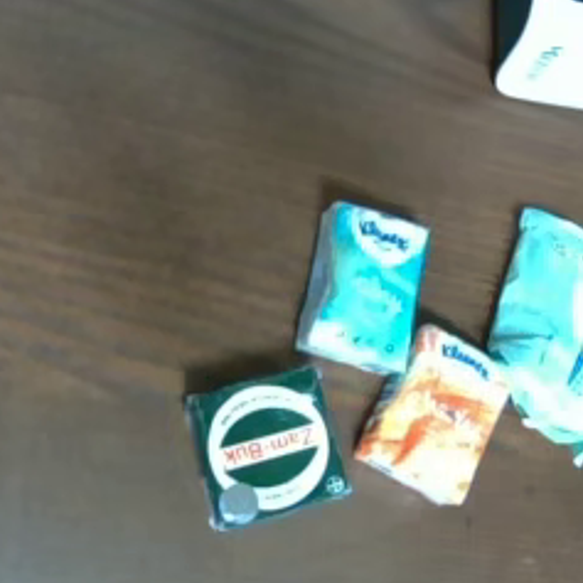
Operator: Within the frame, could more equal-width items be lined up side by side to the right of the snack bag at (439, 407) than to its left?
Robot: No
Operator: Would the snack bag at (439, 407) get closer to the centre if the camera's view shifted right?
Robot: Yes
